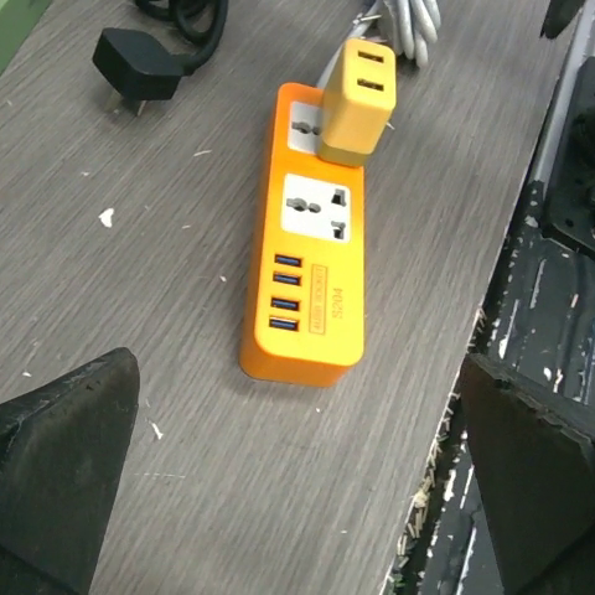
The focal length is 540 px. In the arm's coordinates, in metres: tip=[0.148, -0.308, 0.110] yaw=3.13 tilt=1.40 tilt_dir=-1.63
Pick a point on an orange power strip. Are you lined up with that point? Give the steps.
Orange power strip: at (305, 304)
Where the gripper would land if lowered vertically: (243, 448)
Gap right in the image: about 0.018 m
Gap up in the image: about 0.055 m
Image right, in the arm's axes = (cos(yaw), sin(yaw)) = (cos(3.13), sin(3.13)) = (-1.000, 0.012)
Image up, in the arm's axes = (-sin(yaw), cos(yaw)) = (-0.012, -1.000)
Move = gap right * image right + gap up * image up = 0.018 * (-1.000, 0.012) + 0.055 * (-0.012, -1.000) = (-0.019, -0.055) m
Goal = tip + move = (0.148, -0.308) + (-0.019, -0.055) = (0.129, -0.363) m
Distance to move = sqrt((-0.019)^2 + (-0.055)^2) = 0.058 m
Lined up (within 0.02 m)? 0.058 >= 0.02, so no
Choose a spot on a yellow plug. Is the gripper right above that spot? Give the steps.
Yellow plug: at (360, 87)
Where the gripper would land if lowered vertically: (243, 448)
Gap right in the image: about 0.030 m
Gap up in the image: about 0.140 m
Image right, in the arm's axes = (cos(yaw), sin(yaw)) = (cos(3.13), sin(3.13)) = (-1.000, 0.012)
Image up, in the arm's axes = (-sin(yaw), cos(yaw)) = (-0.012, -1.000)
Move = gap right * image right + gap up * image up = 0.030 * (-1.000, 0.012) + 0.140 * (-0.012, -1.000) = (-0.032, -0.140) m
Goal = tip + move = (0.148, -0.308) + (-0.032, -0.140) = (0.116, -0.448) m
Distance to move = sqrt((-0.032)^2 + (-0.140)^2) = 0.144 m
Lined up (within 0.02 m)? 0.144 >= 0.02, so no
